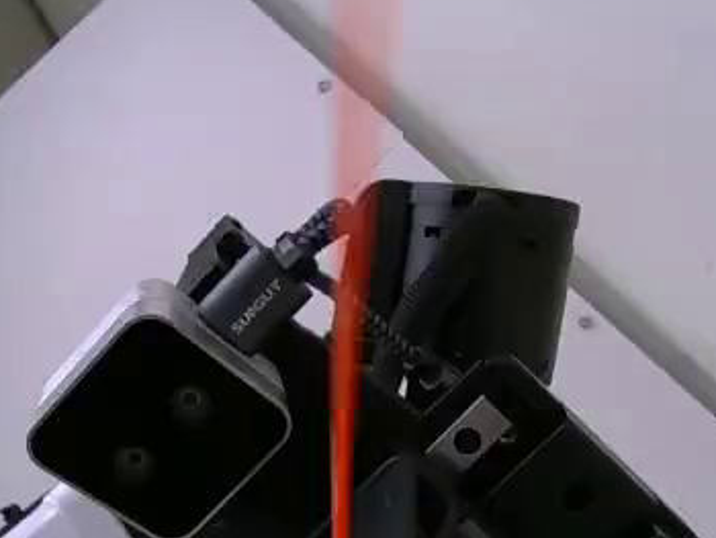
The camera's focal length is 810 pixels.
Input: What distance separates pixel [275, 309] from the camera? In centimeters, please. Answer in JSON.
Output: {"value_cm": 16.7}
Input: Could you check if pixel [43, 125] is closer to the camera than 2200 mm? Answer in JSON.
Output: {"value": true}
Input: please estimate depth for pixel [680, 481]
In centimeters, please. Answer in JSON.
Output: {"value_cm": 87.9}
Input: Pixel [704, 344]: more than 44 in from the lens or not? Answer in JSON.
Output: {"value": false}
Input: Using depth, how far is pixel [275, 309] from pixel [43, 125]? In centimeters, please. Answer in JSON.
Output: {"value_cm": 87.8}
